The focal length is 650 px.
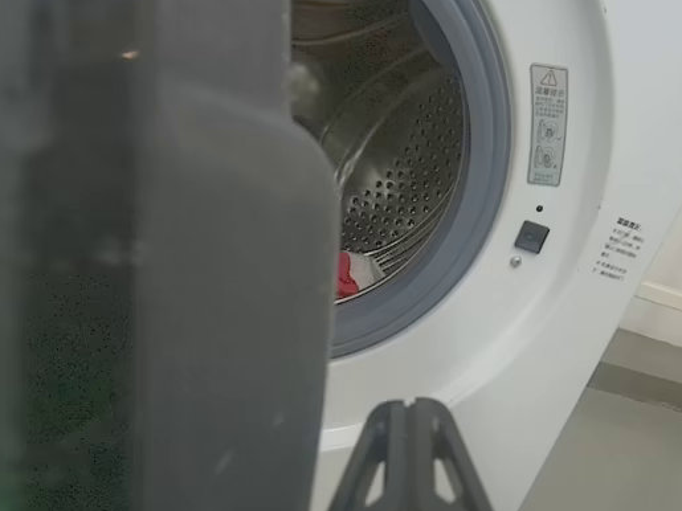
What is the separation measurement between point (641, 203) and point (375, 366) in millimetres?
241

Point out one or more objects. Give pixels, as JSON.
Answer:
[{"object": "clothes", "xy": [344, 277]}]

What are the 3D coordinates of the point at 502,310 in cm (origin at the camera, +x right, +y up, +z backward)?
(12.9, -4.5, -50.9)

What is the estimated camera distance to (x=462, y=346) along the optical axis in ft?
1.705

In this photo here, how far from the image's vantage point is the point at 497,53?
0.438m

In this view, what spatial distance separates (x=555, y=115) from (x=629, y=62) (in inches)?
2.29

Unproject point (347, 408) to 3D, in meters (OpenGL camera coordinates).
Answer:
(0.005, -0.128, -0.532)

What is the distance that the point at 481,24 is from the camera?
42.7cm

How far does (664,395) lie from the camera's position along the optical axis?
4.604ft

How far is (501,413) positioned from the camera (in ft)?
1.719

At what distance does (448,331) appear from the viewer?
20.34 inches

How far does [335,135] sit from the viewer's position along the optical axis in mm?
761

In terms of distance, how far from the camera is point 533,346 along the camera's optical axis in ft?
1.647
